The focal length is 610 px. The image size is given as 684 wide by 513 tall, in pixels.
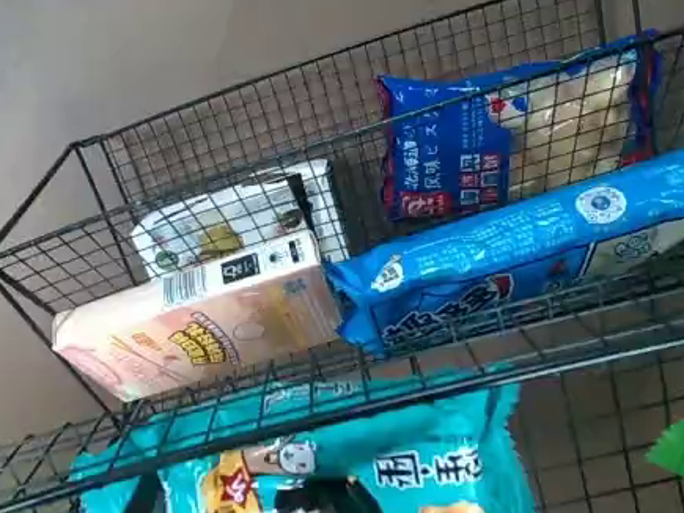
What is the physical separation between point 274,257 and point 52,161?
28.2cm

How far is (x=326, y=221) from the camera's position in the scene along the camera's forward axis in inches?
17.82

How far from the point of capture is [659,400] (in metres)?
0.551

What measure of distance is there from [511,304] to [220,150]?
0.894ft

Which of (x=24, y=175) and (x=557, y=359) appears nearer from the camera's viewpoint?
(x=557, y=359)

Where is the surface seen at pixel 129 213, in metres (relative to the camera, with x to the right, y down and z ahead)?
(-0.177, -0.036, 0.496)

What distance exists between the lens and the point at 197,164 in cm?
49.3

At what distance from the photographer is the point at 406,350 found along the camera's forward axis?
1.112 feet

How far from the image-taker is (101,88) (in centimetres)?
47.8

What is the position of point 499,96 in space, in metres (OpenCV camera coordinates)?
(0.105, -0.107, 0.428)

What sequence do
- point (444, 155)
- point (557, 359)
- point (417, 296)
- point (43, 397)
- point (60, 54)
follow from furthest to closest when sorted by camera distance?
point (43, 397)
point (60, 54)
point (444, 155)
point (417, 296)
point (557, 359)

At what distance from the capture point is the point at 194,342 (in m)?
0.338

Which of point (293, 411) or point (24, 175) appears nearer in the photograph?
point (293, 411)

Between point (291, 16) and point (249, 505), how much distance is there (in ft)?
1.326

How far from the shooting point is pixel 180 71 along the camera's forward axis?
475 mm

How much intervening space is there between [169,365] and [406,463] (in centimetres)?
23.8

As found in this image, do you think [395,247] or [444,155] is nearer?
[395,247]

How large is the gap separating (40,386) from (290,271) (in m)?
0.368

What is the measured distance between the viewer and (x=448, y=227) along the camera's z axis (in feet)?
1.084

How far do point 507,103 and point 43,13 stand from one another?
35.6 centimetres

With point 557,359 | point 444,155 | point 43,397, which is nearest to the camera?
point 557,359

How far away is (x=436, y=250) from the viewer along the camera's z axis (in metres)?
0.316

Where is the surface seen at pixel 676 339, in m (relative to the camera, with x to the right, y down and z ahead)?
(0.066, 0.016, 0.125)
